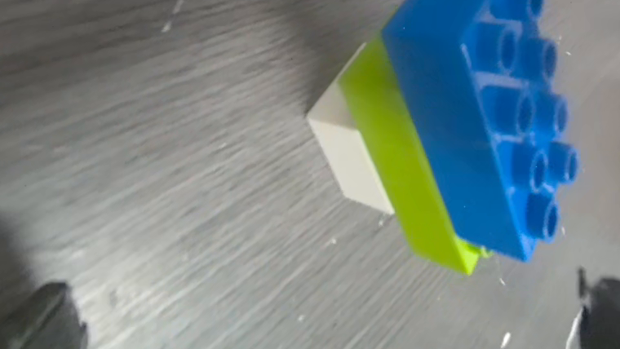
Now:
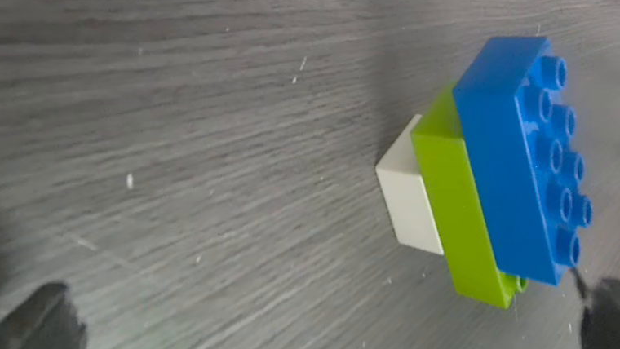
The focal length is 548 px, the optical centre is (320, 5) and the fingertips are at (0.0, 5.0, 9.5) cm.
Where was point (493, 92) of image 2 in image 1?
[435, 35]
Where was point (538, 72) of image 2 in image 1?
[503, 0]
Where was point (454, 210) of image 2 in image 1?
[400, 172]
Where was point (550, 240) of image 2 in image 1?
[517, 213]
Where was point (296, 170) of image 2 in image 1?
[180, 144]
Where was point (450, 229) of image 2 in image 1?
[398, 191]
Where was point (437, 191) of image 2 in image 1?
[378, 149]
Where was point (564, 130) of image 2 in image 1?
[539, 73]
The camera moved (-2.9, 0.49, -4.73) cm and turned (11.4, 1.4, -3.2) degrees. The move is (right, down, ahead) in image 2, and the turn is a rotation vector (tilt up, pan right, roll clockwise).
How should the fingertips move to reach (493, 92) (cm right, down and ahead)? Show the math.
Same point in image 1: (435, 35)
Lens distortion: small
Corrected for the turn = (435, 35) rotated by (-11.4, -1.4, 3.2) degrees = (420, 153)
Disparity in x = 420 - 493 = -73 px
Pixels from centre = 420 - 320 = 100 px
Depth = (focal length * move right - pixels from centre * move ahead) / disparity = (548 * (-2.9) - 100 * (-4.73)) / (-73) = (-1589.2 - (-473)) / (-73) = -1116.2 / (-73) = 15.3 cm
Right of the camera = (x - centre x) * depth / focal length = (493 - 320) * 15.3 / 548 = 4.8 cm
Down from the camera = (y - centre y) * depth / focal length = (92 - 5) * 15.3 / 548 = 2.4 cm
From the fingertips = (right, down, depth) - fingertips = (4.8, 2.4, 15.3) - (0.0, 5.0, 9.5) = (4.8, -2.6, 5.8) cm
Between the fingers? no
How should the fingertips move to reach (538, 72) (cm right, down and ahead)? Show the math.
Same point in image 1: (503, 0)
Lens distortion: small
Corrected for the turn = (503, 0) rotated by (-11.4, -1.4, 3.2) degrees = (489, 120)
Disparity in x = 489 - 538 = -49 px
Pixels from centre = 489 - 320 = 169 px
Depth = (focal length * move right - pixels from centre * move ahead) / disparity = (548 * (-2.9) - 169 * (-4.73)) / (-49) = (-1589.2 - (-799.37)) / (-49) = -789.83 / (-49) = 16.1 cm
Right of the camera = (x - centre x) * depth / focal length = (538 - 320) * 16.1 / 548 = 6.4 cm
Down from the camera = (y - centre y) * depth / focal length = (72 - 5) * 16.1 / 548 = 2.0 cm
From the fingertips = (right, down, depth) - fingertips = (6.4, 2.0, 16.1) - (0.0, 5.0, 9.5) = (6.4, -3.0, 6.6) cm
Between the fingers? no
